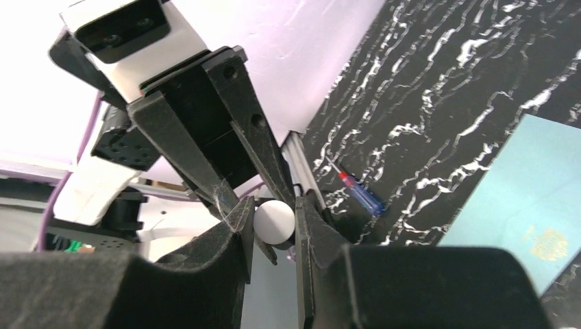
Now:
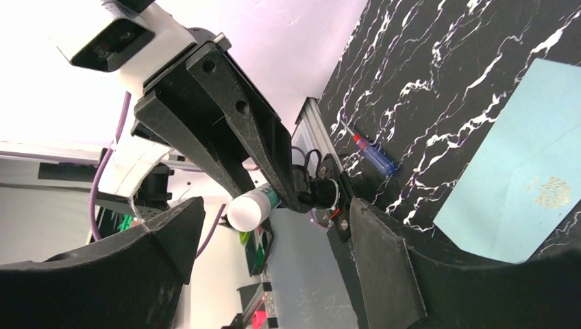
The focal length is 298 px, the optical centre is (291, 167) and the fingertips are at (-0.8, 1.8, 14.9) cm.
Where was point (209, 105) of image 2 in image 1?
[212, 119]
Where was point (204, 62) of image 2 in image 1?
[226, 66]
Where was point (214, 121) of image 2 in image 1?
[211, 139]
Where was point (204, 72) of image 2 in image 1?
[224, 78]
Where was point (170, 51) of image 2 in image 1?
[181, 53]
